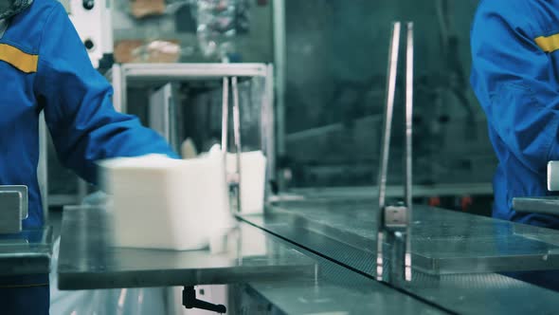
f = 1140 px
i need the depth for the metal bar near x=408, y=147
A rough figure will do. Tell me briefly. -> 7 ft or so.
